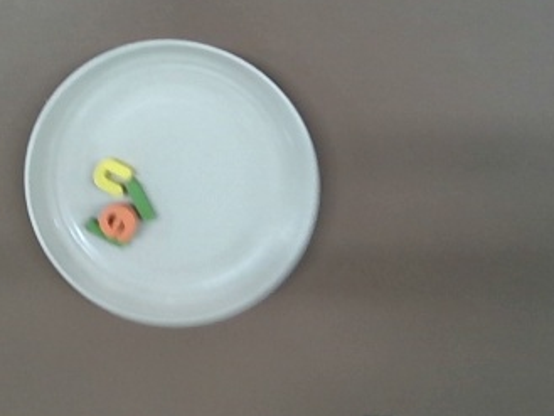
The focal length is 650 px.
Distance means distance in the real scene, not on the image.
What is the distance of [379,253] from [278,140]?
0.114 metres

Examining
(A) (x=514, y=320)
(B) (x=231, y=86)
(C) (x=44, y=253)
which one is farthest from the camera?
(A) (x=514, y=320)

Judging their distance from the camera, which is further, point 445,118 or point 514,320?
point 514,320

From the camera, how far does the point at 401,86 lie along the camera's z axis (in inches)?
17.80

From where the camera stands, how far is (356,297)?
1.613ft

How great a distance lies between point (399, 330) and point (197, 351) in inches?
6.03

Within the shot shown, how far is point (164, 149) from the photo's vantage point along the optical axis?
17.73 inches

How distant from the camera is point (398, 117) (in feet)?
1.502

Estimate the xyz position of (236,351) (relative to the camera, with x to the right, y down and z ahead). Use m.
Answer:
(-0.032, 0.109, 0.499)

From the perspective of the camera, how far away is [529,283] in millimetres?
495

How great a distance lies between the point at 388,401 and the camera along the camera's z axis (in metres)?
0.514

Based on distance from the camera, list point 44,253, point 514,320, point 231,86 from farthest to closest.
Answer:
point 514,320, point 44,253, point 231,86

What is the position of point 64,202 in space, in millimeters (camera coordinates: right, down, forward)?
(-151, -4, 452)

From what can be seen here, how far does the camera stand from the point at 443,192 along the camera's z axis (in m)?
0.474

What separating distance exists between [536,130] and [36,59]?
349 mm

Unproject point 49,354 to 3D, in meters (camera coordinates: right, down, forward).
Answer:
(-0.176, 0.114, 0.493)

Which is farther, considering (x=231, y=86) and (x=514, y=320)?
(x=514, y=320)

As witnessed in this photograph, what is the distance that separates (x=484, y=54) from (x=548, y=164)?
9.1 cm

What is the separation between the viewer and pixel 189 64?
1.406 feet

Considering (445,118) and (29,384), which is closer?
(445,118)

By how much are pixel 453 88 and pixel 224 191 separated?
0.172 m

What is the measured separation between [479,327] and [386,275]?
0.082m

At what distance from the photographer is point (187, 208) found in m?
0.463
